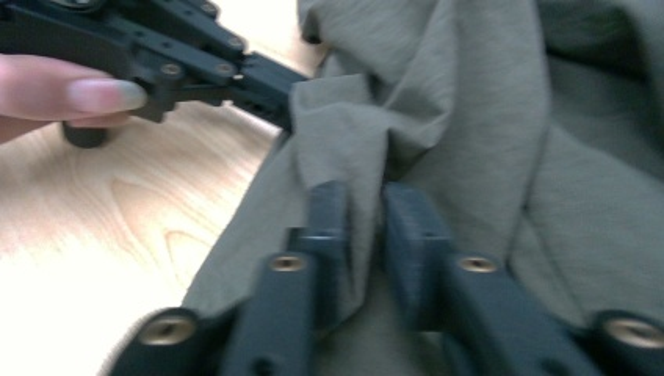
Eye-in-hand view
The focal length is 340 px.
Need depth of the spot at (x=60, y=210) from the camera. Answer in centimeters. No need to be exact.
Around 19 centimeters.
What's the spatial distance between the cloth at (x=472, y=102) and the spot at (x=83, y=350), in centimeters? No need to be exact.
Around 19 centimeters.
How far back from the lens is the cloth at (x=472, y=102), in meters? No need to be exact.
Around 0.13 meters.
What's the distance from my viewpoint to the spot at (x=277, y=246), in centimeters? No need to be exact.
Around 12 centimeters.
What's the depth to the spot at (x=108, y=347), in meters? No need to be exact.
Around 0.15 meters.
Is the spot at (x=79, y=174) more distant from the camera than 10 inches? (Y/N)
N.
